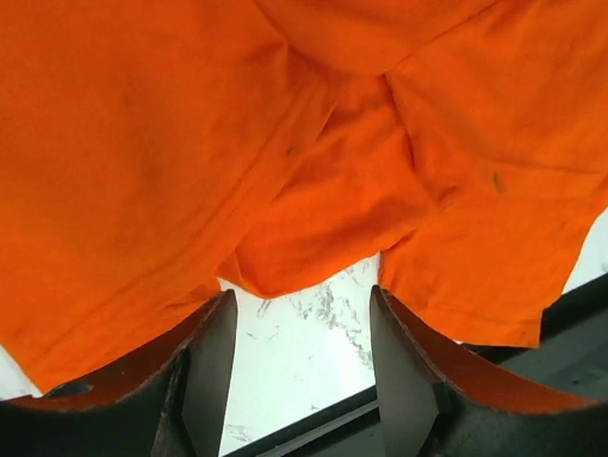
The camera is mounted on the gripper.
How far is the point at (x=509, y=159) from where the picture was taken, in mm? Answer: 289 millimetres
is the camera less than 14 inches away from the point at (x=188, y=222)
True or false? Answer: True
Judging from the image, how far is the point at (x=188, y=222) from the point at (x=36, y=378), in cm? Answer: 11.4 centimetres
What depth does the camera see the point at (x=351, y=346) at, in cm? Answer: 30.9 centimetres
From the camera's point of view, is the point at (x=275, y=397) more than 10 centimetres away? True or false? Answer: True
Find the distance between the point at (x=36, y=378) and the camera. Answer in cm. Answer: 23.2 centimetres
